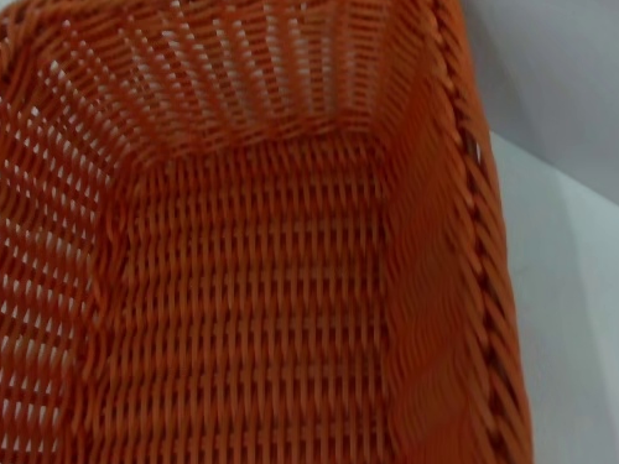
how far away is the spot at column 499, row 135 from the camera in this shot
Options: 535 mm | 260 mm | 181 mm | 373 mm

373 mm

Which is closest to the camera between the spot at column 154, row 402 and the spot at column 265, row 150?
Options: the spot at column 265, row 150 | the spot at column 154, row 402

the spot at column 154, row 402

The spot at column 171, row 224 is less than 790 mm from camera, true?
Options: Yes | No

Yes

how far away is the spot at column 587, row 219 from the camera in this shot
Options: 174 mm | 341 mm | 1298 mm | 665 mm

341 mm

